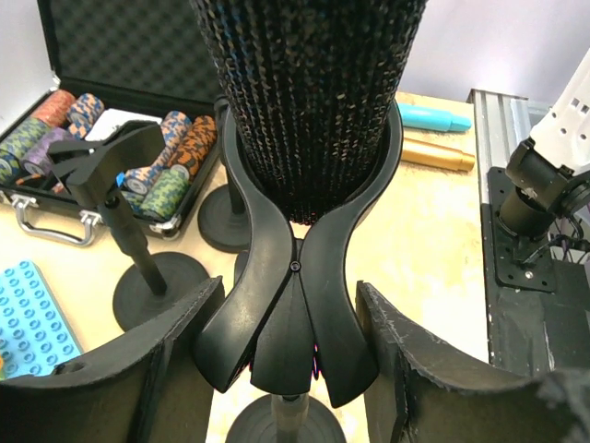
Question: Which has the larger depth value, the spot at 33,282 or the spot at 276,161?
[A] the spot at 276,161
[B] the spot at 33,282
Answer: [B] the spot at 33,282

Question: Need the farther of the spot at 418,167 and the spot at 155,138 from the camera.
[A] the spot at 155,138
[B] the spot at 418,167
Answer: [B] the spot at 418,167

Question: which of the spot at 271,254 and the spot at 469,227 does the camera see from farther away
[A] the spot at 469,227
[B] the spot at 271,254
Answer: [A] the spot at 469,227

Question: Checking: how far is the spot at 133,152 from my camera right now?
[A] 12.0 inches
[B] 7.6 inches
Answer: [A] 12.0 inches

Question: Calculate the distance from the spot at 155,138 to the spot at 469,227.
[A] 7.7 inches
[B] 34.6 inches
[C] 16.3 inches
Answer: [C] 16.3 inches

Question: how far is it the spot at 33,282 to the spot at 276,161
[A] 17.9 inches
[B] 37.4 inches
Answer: [A] 17.9 inches

